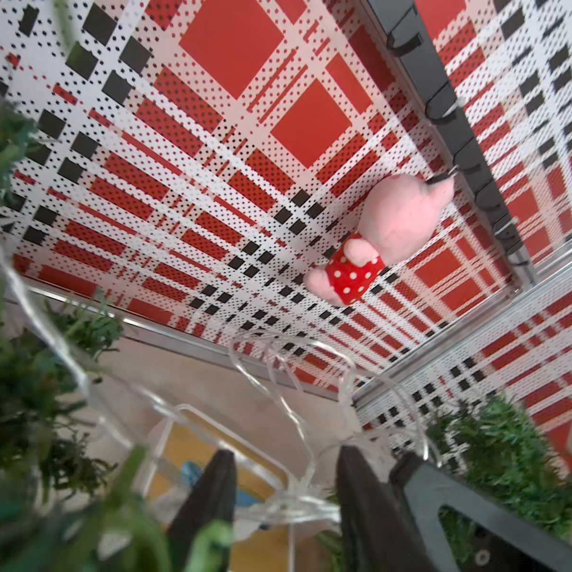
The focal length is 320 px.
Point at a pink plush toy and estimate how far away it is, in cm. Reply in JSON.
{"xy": [405, 203], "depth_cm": 35.4}
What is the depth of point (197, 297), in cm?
51.8
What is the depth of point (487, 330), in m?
0.695
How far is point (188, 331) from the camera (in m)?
0.543
